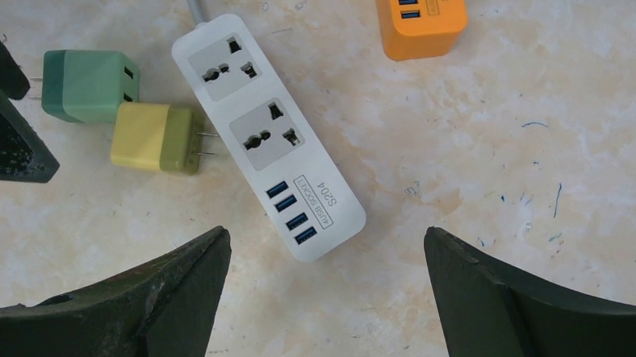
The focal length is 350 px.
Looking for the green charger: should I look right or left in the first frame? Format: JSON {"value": "left"}
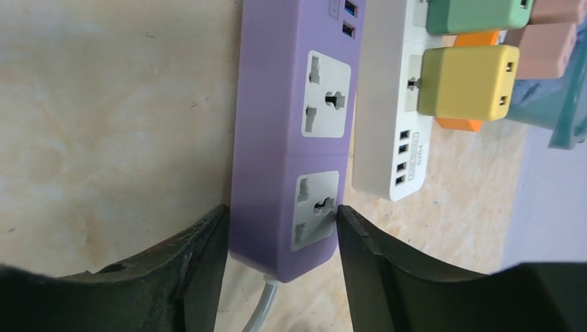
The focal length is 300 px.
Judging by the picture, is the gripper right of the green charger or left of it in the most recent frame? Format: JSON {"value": "left"}
